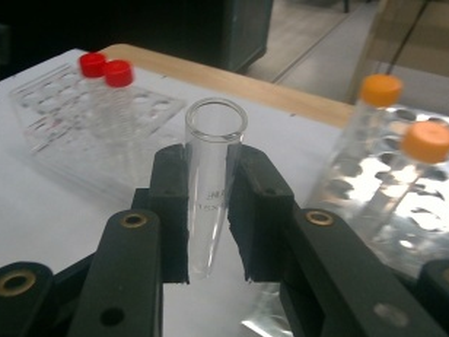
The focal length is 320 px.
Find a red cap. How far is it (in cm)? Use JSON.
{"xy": [117, 69], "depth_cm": 21.3}
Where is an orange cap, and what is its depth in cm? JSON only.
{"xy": [429, 142], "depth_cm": 14.7}
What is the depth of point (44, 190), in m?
0.309
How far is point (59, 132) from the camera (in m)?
0.326
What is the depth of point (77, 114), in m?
0.281
